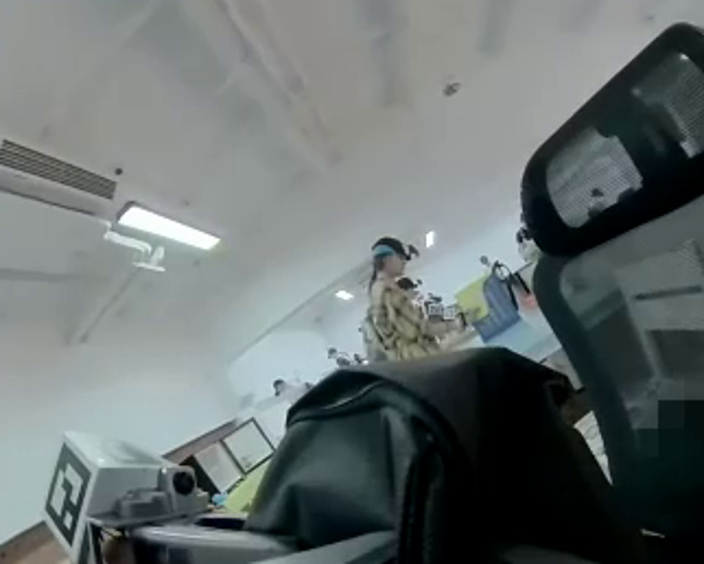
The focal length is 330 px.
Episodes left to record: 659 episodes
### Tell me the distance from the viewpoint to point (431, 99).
approx. 354 centimetres

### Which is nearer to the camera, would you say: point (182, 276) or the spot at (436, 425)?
the spot at (436, 425)

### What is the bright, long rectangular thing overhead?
A ceiling light

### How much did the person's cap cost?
Can't tell from the photo

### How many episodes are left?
There are 659 episodes left to record.

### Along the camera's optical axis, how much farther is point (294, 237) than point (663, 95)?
approx. 389 centimetres

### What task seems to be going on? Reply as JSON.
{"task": "unclear", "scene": "indoor room with a person standing in the background"}

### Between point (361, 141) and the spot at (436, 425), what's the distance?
approx. 402 centimetres

